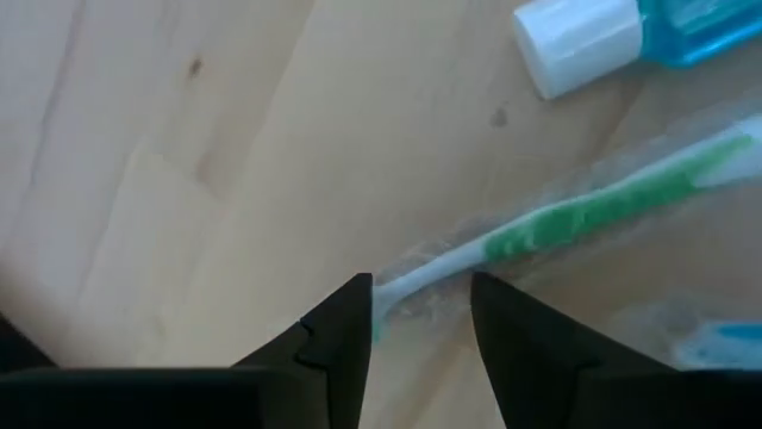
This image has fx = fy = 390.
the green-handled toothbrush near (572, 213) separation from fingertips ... 4.4 cm
